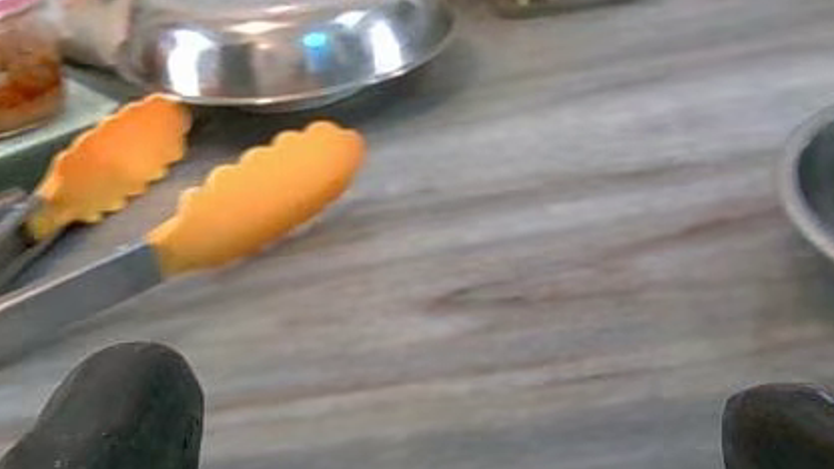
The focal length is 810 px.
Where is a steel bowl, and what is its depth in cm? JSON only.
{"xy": [261, 23], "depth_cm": 35.9}
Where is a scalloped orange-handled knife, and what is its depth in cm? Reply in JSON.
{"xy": [253, 201], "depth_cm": 28.1}
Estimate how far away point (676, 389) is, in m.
0.209
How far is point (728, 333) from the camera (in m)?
0.223
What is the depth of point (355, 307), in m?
0.258
